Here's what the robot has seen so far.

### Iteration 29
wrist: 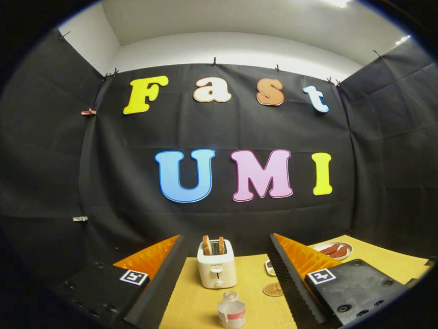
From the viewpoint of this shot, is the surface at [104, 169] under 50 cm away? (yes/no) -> no

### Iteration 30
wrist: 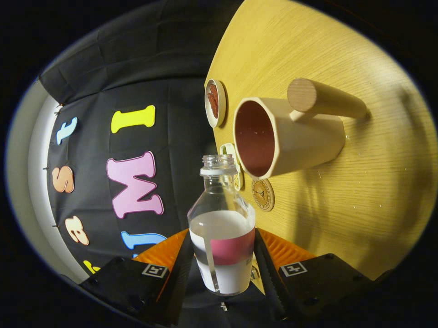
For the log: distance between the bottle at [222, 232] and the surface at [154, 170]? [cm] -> 66.1 cm
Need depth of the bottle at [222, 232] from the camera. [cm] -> 10.1 cm

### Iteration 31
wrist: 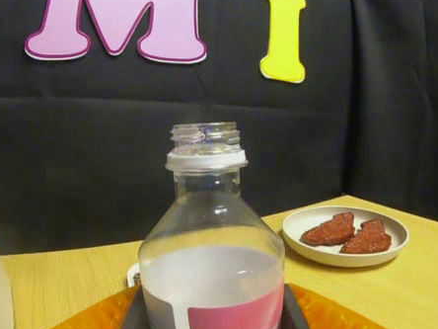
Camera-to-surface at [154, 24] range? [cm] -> 51.9 cm
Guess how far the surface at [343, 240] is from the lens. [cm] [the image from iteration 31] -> 44.7 cm

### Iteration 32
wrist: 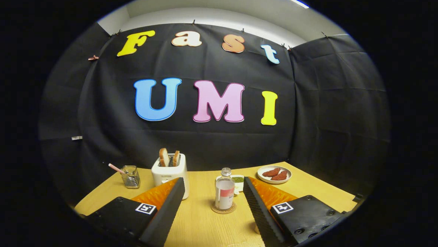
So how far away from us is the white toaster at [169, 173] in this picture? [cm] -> 34.1 cm
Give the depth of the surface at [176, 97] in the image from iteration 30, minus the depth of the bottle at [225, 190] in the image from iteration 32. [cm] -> 49.5 cm
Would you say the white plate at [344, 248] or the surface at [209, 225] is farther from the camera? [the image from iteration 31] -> the white plate at [344, 248]
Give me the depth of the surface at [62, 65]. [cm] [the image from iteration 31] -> 43.7 cm
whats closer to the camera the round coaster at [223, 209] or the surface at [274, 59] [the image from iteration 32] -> the round coaster at [223, 209]
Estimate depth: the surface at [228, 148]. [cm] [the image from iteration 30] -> 47.3 cm
